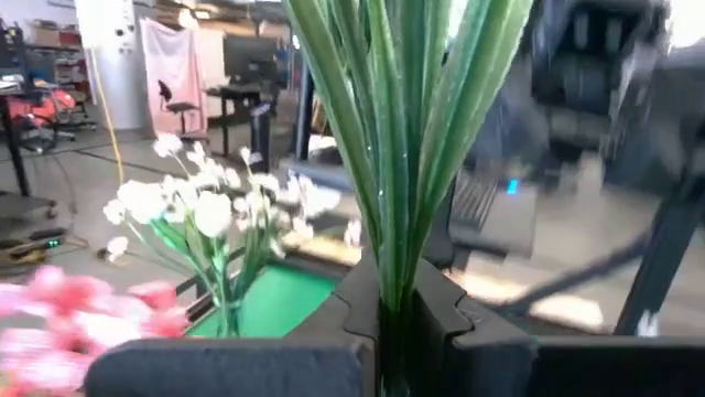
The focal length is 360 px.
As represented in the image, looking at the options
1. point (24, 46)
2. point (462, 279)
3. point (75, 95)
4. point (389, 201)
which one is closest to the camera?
point (389, 201)

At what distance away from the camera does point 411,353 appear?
3.13 inches

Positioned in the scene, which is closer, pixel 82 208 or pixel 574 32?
pixel 574 32

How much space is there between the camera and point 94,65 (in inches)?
185.94

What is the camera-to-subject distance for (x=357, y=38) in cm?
7.8

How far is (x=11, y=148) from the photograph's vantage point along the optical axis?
2619mm

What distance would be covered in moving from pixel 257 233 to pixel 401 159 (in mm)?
389

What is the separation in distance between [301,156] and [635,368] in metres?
1.17

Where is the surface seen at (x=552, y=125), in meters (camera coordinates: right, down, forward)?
(0.125, -0.048, 0.224)

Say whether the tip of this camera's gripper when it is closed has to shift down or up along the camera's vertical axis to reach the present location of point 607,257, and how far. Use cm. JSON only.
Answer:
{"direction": "down", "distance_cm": 7.5}

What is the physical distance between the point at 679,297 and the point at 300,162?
2745mm

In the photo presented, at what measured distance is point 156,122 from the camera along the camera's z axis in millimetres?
4828

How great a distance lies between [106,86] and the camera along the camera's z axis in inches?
190.08

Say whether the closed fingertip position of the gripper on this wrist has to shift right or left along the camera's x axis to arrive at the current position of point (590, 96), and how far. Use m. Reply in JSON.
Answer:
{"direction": "right", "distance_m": 0.134}

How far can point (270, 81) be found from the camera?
390.0cm

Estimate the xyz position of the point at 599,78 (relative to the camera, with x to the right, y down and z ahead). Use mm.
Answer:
(148, -74, 214)

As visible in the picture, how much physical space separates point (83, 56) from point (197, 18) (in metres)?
1.61

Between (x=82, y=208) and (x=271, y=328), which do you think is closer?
(x=271, y=328)

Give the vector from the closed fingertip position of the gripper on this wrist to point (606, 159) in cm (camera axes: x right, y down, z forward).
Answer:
(14.5, -4.5, 10.9)

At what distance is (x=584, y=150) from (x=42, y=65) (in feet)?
19.25

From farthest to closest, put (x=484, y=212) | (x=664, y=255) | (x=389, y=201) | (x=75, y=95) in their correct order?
1. (x=75, y=95)
2. (x=484, y=212)
3. (x=664, y=255)
4. (x=389, y=201)

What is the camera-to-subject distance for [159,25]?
15.337 ft

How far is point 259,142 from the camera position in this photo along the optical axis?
2398 millimetres

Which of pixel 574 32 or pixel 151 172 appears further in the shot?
pixel 151 172

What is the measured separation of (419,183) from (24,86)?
3.28 m

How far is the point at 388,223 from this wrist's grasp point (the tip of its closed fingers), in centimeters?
3.0

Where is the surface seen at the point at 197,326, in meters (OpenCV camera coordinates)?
(-0.278, 0.221, 0.624)
